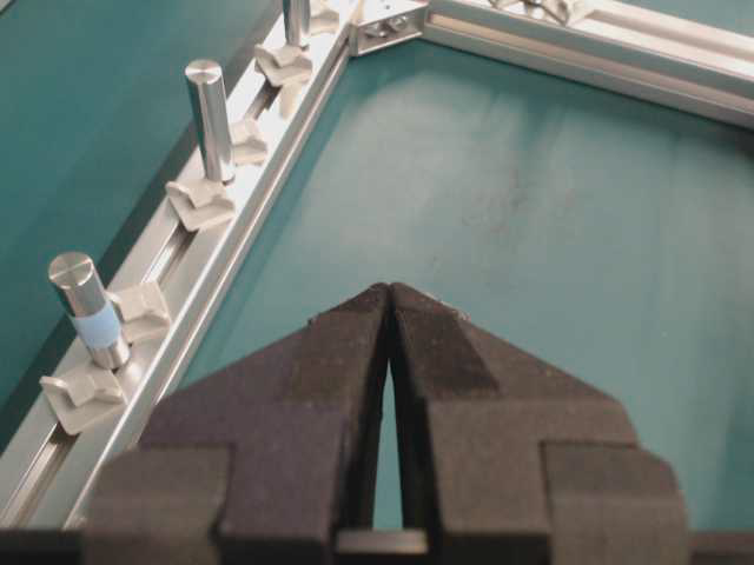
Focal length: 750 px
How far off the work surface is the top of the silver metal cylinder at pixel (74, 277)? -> 7.8 centimetres.
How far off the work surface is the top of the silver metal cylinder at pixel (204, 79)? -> 7.9 centimetres.
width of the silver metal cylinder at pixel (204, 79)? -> 1.2 centimetres.
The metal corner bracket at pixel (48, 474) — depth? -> 23.5 centimetres.
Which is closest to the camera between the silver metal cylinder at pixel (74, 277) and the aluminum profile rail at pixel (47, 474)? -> The silver metal cylinder.
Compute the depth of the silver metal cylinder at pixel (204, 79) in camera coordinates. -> 24.5 centimetres.
